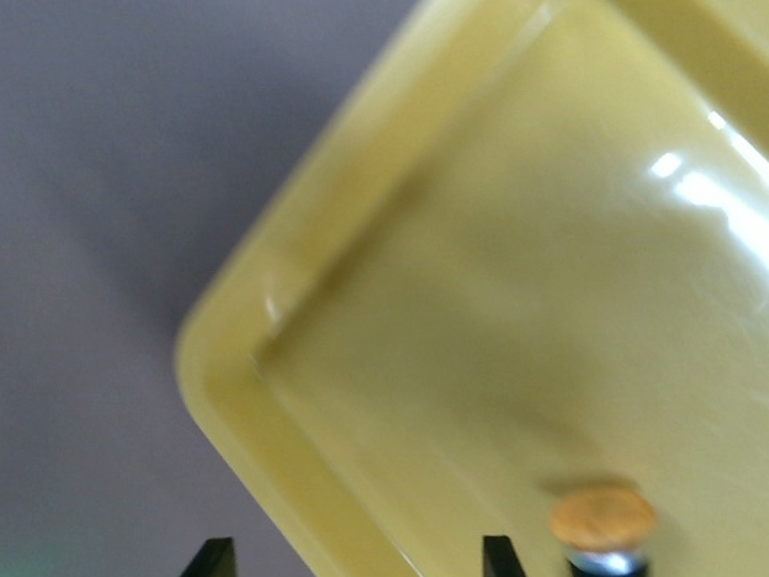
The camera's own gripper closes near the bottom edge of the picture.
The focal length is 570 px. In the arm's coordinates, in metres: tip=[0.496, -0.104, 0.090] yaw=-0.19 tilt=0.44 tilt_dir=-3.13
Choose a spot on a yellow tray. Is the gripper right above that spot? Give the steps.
Yellow tray: at (555, 265)
Spot straight below the gripper: (456, 451)
Offset right in the picture ≈ 0.039 m
Offset up in the picture ≈ 0.080 m
Picture right, in the arm's axes = (cos(yaw), sin(yaw)) = (cos(-0.19), sin(-0.19)) = (0.982, -0.189)
Picture up, in the arm's axes = (-sin(yaw), cos(yaw)) = (0.189, 0.982)
Move = offset right × picture right + offset up × picture up = 0.039 × (0.982, -0.189) + 0.080 × (0.189, 0.982) = (0.053, 0.071) m
Goal = tip + move = (0.496, -0.104) + (0.053, 0.071) = (0.549, -0.033) m
Length of the move = √(0.053² + 0.071²) = 0.089 m
Lined up (within 0.02 m)? 0.089 ≥ 0.02, so no
